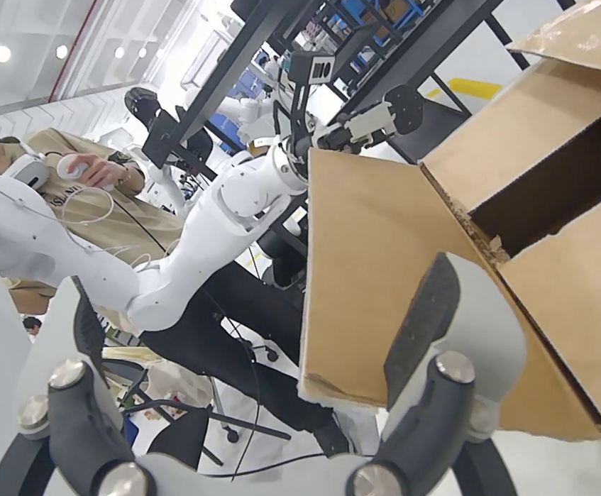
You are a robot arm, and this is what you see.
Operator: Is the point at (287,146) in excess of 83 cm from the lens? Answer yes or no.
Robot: No.
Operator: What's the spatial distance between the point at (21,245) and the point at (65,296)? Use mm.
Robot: 496
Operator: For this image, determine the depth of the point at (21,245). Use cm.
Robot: 46.2
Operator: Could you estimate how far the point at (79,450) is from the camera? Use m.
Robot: 0.062
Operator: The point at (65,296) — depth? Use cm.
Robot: 9.6
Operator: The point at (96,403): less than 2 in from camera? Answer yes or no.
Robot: No.
